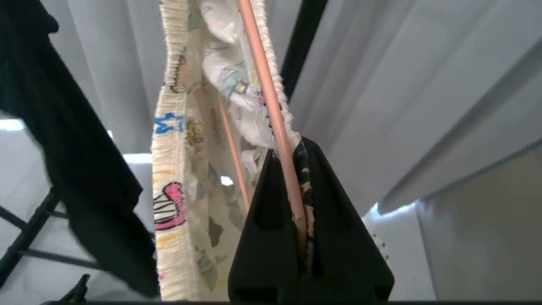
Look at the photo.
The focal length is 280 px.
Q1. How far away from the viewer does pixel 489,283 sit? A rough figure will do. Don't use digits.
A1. Nine hundred seventy-two millimetres

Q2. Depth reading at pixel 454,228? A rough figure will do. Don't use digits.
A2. One thousand one hundred forty-seven millimetres

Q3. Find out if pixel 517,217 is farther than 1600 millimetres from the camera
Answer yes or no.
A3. No

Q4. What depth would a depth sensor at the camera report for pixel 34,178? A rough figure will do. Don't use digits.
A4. One thousand sixty millimetres

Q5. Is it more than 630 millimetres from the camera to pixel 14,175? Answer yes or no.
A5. Yes

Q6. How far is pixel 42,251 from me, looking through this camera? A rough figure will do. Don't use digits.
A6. Nine hundred thirty-six millimetres

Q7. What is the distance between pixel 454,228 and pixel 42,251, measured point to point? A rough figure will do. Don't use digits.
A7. One thousand six hundred millimetres

